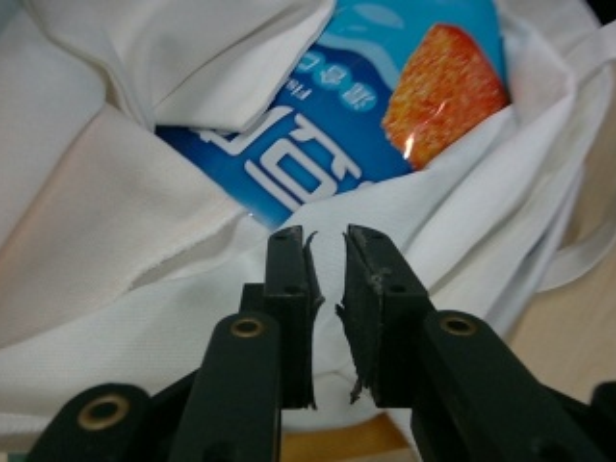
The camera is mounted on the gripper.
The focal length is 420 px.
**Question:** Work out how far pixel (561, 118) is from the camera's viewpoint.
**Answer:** Around 0.181 m

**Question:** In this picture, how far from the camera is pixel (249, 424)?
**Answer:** Around 0.049 m

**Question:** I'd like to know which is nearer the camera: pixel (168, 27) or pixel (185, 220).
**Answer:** Pixel (185, 220)

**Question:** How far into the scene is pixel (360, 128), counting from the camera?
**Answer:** Around 0.185 m

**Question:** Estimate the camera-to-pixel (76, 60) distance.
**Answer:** Around 0.144 m

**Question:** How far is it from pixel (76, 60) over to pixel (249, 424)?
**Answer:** Around 0.146 m

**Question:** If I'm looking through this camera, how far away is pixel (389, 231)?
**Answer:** Around 0.144 m

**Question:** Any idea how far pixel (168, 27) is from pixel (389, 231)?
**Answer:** Around 0.131 m

